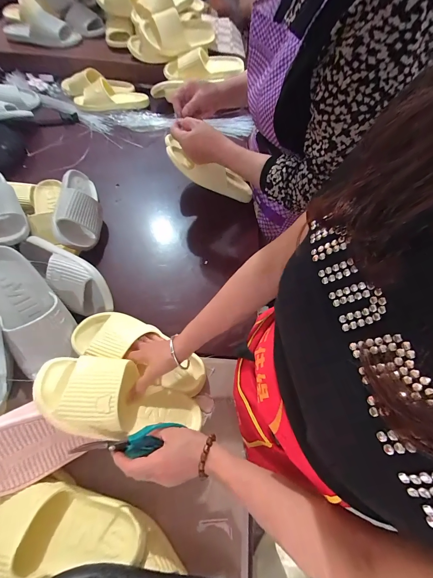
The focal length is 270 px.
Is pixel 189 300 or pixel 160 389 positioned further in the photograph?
pixel 189 300

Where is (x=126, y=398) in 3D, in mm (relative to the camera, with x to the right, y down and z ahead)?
(-143, 175, 428)

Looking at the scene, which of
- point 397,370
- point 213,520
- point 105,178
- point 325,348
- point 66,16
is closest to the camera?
point 397,370

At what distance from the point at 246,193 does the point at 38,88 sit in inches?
35.82

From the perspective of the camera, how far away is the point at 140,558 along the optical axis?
35.0cm

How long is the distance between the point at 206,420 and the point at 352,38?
0.589 m

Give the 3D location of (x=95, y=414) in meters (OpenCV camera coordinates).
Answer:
(-0.163, 0.170, 0.361)

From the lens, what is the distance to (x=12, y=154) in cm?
79.0

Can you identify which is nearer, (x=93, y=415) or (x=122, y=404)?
(x=93, y=415)

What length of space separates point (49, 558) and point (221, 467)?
25.6 cm

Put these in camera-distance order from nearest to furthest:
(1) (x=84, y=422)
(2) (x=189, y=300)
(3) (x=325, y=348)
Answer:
(3) (x=325, y=348) → (1) (x=84, y=422) → (2) (x=189, y=300)

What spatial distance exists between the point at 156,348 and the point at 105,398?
0.388ft

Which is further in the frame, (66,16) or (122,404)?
(66,16)

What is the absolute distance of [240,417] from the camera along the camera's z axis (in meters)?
0.426

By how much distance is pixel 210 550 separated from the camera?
1.355 feet

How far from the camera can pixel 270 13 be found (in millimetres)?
476

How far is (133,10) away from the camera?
893 millimetres

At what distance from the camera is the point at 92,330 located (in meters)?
0.507

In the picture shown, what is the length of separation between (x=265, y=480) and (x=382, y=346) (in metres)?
0.244

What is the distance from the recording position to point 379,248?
0.562 feet

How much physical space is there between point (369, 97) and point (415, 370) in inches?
13.94

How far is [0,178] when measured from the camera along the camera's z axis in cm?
67.6

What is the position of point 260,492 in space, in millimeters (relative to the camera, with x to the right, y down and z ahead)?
(51, 233, 307)
